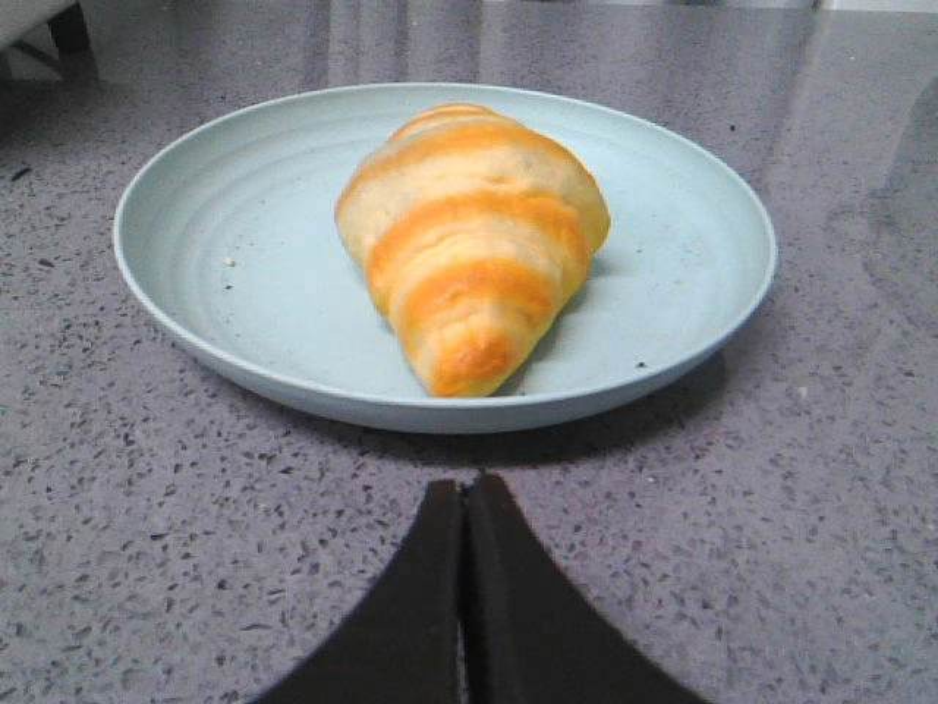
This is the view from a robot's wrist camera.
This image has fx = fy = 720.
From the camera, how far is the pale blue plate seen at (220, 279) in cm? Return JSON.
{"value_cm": 23.3}
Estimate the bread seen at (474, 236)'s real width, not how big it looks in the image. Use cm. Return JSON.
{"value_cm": 7.4}
